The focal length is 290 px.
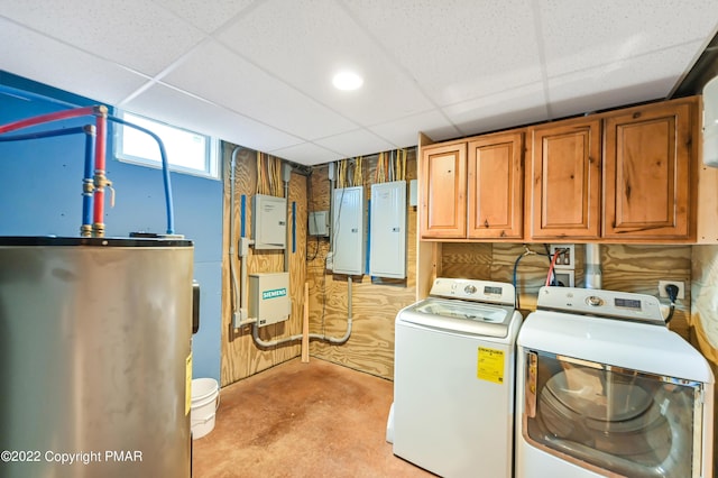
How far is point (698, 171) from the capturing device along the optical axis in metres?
1.46

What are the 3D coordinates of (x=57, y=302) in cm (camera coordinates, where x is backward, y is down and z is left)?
(-75, 16, 77)

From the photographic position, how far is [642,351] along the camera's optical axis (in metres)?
1.29

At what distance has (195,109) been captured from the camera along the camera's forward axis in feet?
6.34

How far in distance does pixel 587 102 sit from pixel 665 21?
68 cm

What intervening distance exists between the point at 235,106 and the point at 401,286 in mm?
2019

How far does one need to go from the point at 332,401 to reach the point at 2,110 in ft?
9.28

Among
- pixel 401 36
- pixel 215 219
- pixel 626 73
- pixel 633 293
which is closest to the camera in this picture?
pixel 401 36

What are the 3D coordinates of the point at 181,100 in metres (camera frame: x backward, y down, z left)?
(-1.81, -0.85, 1.09)

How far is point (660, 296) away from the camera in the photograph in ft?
5.94

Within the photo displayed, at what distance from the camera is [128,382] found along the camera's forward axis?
815 mm

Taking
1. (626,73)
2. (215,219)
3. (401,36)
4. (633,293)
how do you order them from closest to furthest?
(401,36), (626,73), (633,293), (215,219)

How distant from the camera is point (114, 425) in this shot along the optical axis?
80cm

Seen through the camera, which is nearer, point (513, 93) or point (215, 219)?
point (513, 93)

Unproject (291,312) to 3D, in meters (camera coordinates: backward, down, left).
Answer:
(-3.25, 0.81, 0.75)

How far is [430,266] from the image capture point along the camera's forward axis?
2.47 meters

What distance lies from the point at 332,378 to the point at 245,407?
840 millimetres

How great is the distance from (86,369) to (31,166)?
5.38 ft

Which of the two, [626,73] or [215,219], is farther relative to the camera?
[215,219]

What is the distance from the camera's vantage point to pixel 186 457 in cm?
101

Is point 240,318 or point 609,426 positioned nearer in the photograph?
point 609,426

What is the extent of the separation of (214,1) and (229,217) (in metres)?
1.89

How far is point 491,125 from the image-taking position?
2.13 meters
